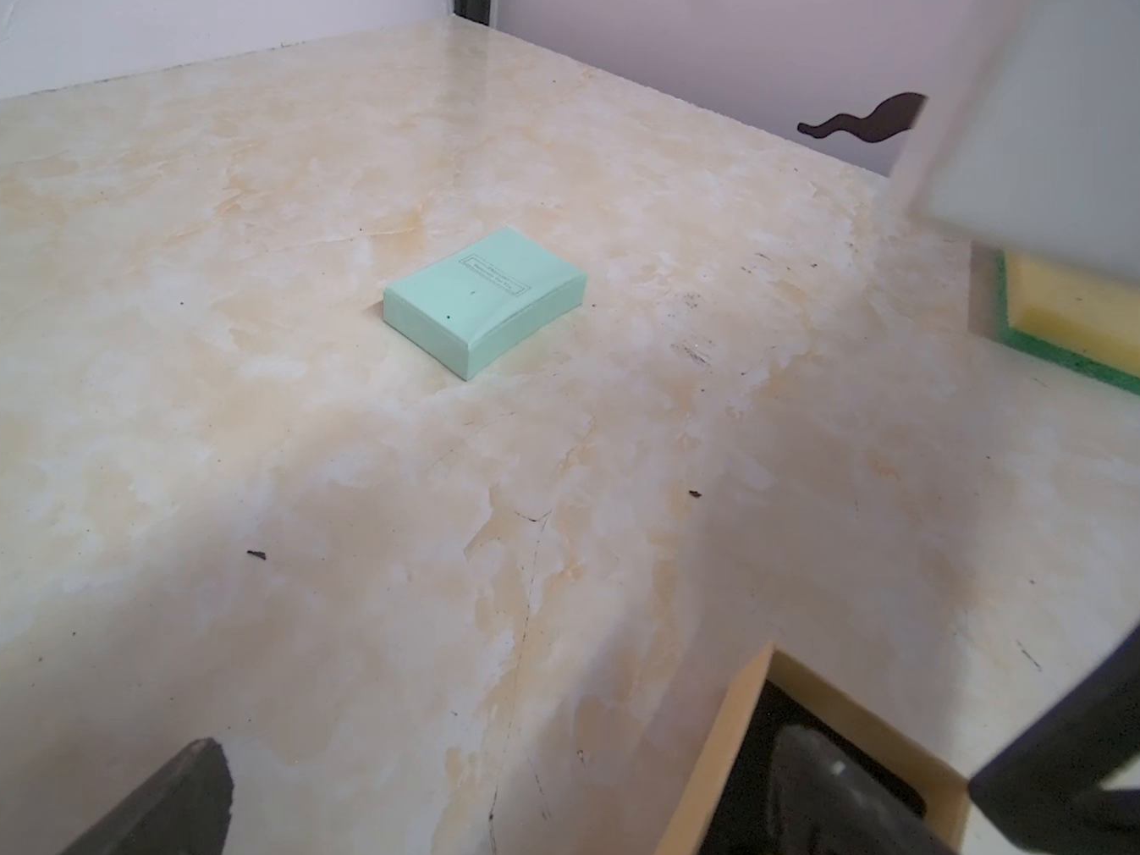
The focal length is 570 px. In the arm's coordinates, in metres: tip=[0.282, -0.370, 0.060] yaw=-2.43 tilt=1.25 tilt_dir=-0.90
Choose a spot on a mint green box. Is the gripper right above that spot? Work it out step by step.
Mint green box: pixel (491, 294)
Going straight down, the gripper lands at: (473, 846)
Error right in the picture ≈ 0.001 m
Error up in the picture ≈ 0.184 m
Picture right, in the arm's axes = (cos(yaw), sin(yaw)) = (cos(-2.43), sin(-2.43)) = (-0.757, -0.653)
Picture up, in the arm's axes = (-sin(yaw), cos(yaw)) = (0.653, -0.757)
Move = error right × picture right + error up × picture up = 0.001 × (-0.757, -0.653) + 0.184 × (0.653, -0.757) = (0.119, -0.140) m
Goal = tip + move = (0.282, -0.370) + (0.119, -0.140) = (0.401, -0.510) m
Distance to move = √(0.119² + (-0.140)²) = 0.184 m
Lined up (within 0.02 m)? 0.184 ≥ 0.02, so no
